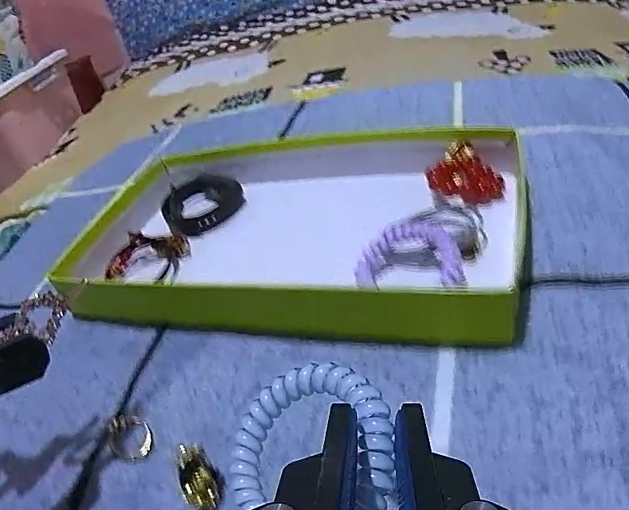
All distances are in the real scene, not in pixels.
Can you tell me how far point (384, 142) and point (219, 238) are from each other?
5.00 inches

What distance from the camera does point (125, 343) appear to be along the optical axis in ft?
0.87

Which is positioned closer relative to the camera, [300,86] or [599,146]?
[599,146]

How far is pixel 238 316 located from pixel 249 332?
1.2 cm

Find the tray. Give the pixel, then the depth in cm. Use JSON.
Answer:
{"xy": [295, 313], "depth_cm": 22.2}

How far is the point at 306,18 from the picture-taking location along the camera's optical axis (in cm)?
124.1

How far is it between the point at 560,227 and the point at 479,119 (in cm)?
15.6

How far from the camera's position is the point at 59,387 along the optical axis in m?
0.25

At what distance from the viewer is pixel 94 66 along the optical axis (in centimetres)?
150.7

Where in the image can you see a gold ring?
(130,440)

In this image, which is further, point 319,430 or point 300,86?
point 300,86

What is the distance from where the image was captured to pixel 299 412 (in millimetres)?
198

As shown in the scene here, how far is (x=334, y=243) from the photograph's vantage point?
0.28 m

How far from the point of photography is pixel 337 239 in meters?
0.29

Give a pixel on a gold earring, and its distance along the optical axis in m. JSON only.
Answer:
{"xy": [197, 476], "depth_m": 0.173}

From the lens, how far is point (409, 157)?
1.044 ft

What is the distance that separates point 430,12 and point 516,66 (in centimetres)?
50.2

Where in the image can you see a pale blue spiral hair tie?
(311, 416)

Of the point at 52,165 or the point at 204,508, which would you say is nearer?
the point at 204,508

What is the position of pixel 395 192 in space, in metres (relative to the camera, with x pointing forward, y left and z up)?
(0.311, -0.051, 0.040)

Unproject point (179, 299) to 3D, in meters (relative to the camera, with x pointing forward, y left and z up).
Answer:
(0.245, 0.070, -0.022)
